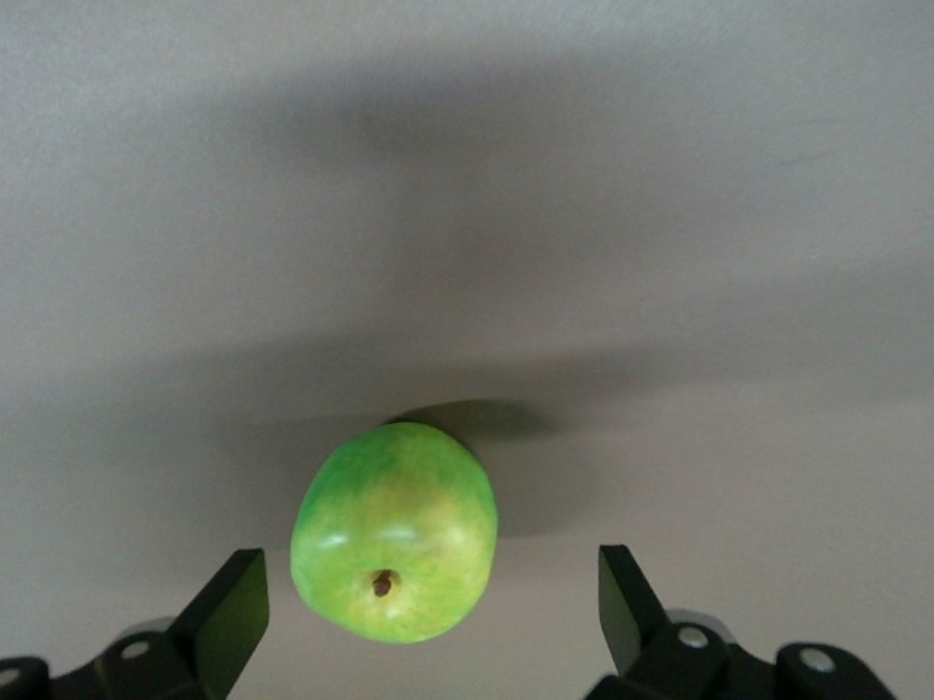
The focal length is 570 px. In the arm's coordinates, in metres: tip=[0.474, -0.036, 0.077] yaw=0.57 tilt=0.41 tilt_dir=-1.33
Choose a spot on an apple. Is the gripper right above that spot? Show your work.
Apple: pixel (394, 538)
Going straight down, the gripper lands at: (470, 394)
Offset right in the picture ≈ -0.018 m
Offset up in the picture ≈ -0.021 m
Picture right, in the arm's axes = (cos(yaw), sin(yaw)) = (cos(0.57), sin(0.57)) = (0.842, 0.540)
Picture up, in the arm's axes = (-sin(yaw), cos(yaw)) = (-0.540, 0.842)
Move = offset right × picture right + offset up × picture up = -0.018 × (0.842, 0.540) + (-0.021) × (-0.540, 0.842) = (-0.004, -0.027) m
New position = tip + move = (0.474, -0.036) + (-0.004, -0.027) = (0.470, -0.063) m
Distance to move = √((-0.004)² + (-0.027)²) = 0.027 m
Lined up (within 0.02 m)? 0.027 ≥ 0.02, so no
